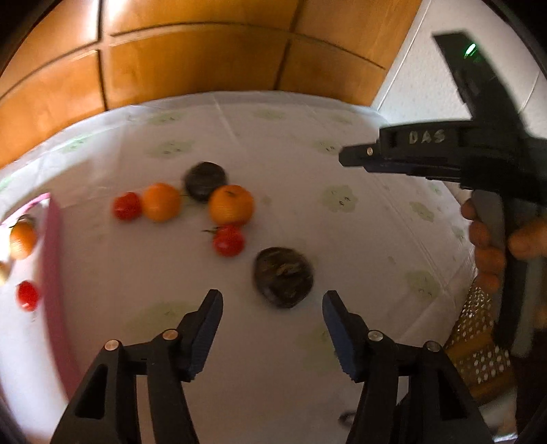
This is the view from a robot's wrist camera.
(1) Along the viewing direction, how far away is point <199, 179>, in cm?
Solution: ~18.7 cm
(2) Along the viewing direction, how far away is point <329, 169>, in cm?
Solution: ~28.4 cm
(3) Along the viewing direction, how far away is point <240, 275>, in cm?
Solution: ~16.9 cm
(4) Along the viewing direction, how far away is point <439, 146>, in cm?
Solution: ~6.9 cm
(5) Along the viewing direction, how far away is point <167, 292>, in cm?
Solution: ~14.6 cm
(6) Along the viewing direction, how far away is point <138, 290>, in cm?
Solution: ~13.9 cm
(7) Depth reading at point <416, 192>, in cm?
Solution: ~33.1 cm
